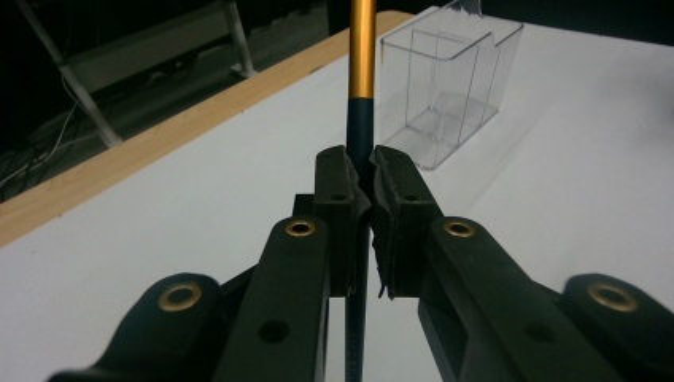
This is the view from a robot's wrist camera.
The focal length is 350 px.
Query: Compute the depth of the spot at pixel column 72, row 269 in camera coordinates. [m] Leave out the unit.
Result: 0.262
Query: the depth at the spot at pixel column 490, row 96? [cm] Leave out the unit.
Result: 32.1
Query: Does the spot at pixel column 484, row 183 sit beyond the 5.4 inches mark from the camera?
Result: yep
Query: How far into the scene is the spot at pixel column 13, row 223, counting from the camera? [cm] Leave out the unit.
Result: 32.3
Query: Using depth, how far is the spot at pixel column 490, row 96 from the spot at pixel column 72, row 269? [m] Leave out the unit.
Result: 0.381
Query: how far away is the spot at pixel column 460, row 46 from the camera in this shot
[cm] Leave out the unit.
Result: 30.6
